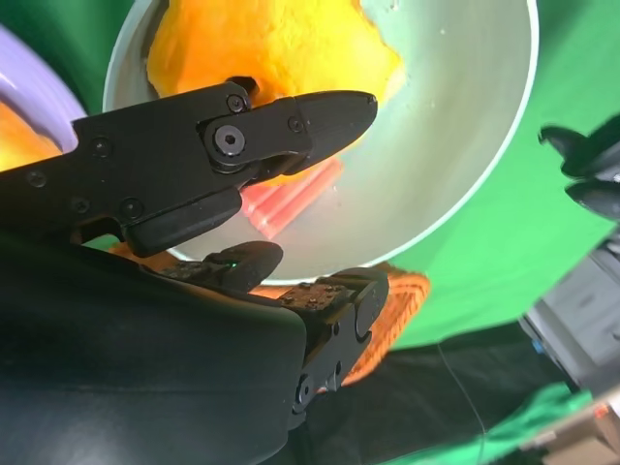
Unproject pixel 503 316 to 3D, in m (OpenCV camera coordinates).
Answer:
(0.318, 0.143, 0.632)

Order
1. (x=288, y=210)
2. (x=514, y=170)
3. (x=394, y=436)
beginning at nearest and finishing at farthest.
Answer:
(x=288, y=210) → (x=514, y=170) → (x=394, y=436)

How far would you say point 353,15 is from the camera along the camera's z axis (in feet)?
0.520

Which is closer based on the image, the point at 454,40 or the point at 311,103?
the point at 311,103

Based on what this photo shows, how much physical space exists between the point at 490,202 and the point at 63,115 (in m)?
0.384

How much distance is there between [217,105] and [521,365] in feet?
3.964

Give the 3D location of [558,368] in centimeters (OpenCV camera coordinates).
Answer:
(71.0, 40.0, 108.6)

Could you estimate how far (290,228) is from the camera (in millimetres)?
276

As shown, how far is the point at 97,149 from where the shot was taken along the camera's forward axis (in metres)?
0.066

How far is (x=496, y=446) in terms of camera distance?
98.7 cm

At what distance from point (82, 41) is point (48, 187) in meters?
0.172

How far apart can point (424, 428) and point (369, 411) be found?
141 millimetres

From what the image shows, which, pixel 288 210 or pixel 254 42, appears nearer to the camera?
pixel 254 42

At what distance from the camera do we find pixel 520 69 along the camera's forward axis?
181 millimetres

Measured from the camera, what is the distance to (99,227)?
0.069m

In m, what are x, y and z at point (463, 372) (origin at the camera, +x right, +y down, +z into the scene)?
(0.403, 0.383, 1.016)

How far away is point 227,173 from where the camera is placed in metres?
0.081

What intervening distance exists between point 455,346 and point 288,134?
3.639 ft

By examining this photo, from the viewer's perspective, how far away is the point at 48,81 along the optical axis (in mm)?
187

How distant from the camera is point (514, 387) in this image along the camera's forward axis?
3.311 ft

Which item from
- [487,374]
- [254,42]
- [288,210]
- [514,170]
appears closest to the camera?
[254,42]

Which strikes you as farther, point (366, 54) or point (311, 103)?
point (366, 54)

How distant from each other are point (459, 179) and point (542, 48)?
143 millimetres
